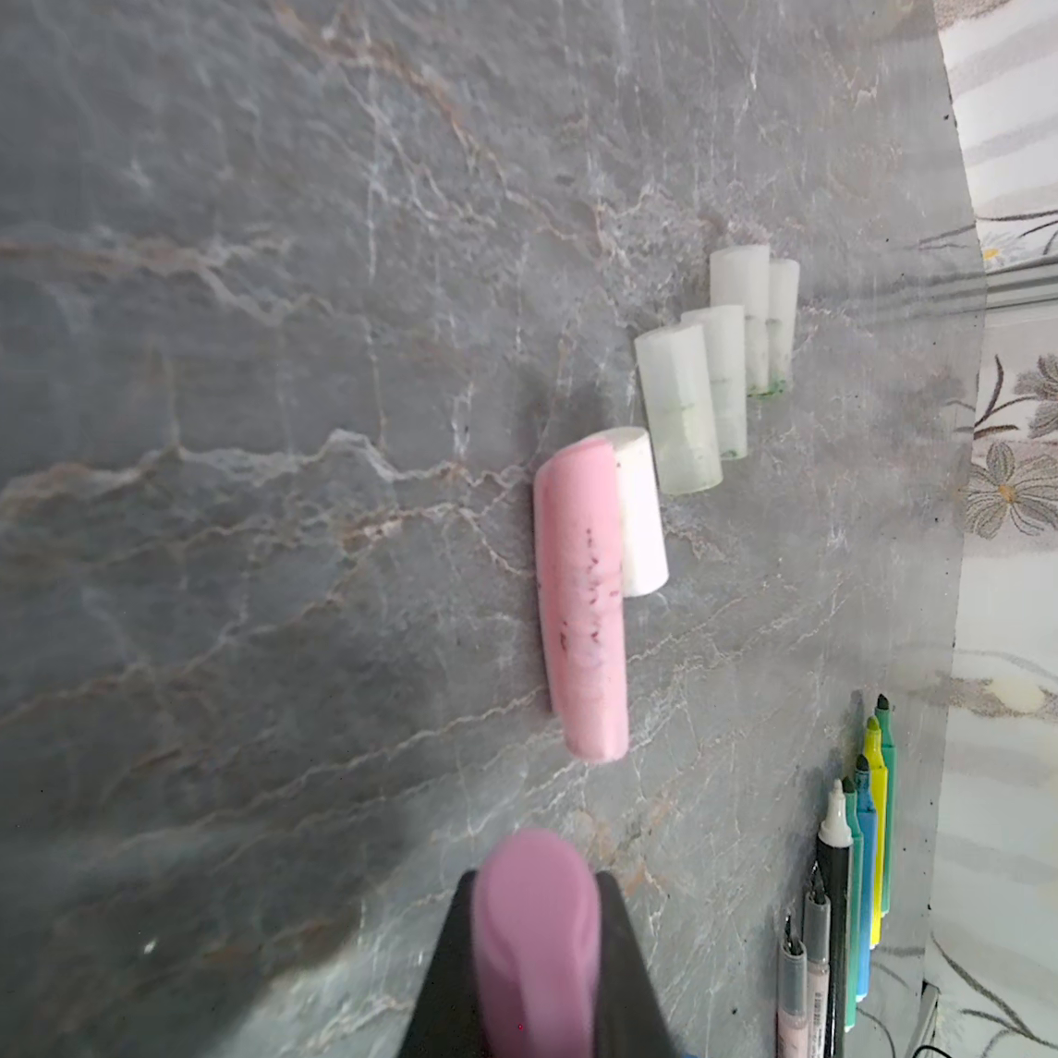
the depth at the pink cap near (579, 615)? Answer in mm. about 114 mm
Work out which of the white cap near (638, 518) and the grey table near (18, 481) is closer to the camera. the grey table
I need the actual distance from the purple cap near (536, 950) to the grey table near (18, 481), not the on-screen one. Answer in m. about 0.072 m
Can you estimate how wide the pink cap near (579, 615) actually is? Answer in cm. about 1.6 cm
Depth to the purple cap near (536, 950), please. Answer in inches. about 2.8 in
